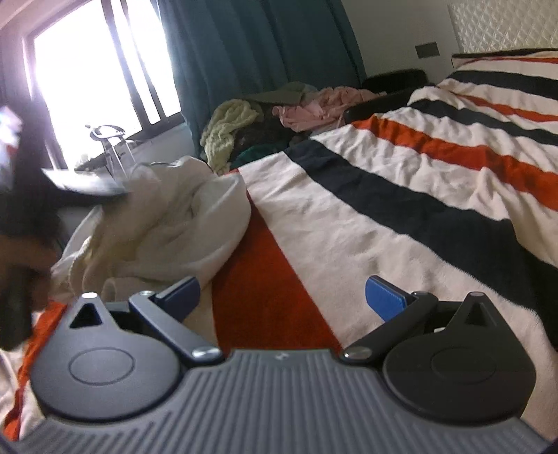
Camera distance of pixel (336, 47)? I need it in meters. 1.657 m
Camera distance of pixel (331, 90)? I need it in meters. 1.379 m
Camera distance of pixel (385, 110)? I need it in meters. 1.109 m
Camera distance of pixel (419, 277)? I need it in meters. 0.187 m
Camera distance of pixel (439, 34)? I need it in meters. 0.998 m
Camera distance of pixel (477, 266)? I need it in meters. 0.168 m
